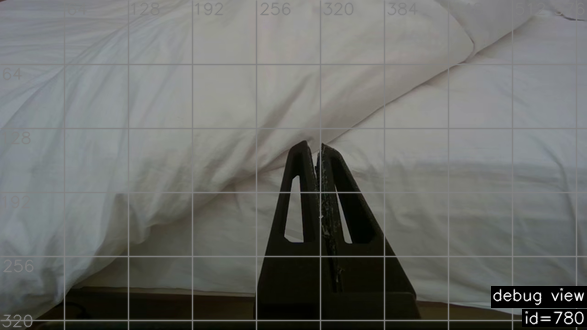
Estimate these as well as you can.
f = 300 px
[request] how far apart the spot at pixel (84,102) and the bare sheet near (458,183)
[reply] I get 41.3 cm.
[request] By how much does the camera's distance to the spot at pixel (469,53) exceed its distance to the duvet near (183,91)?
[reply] 13.8 cm, approximately.
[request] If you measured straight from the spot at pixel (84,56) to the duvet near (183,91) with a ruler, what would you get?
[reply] Estimated: 14.9 cm.
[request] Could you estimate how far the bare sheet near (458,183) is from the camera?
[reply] 32.6 cm from the camera.
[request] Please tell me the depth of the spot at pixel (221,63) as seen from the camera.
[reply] Looks like 32.0 cm.
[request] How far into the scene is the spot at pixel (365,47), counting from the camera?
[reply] Somewhere near 33.8 cm.
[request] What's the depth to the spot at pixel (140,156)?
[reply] Maybe 28.4 cm.
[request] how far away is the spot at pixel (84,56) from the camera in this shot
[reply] 34.5 cm.
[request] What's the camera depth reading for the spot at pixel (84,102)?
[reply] Around 31.1 cm.
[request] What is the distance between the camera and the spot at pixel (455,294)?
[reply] Its depth is about 40.2 cm.
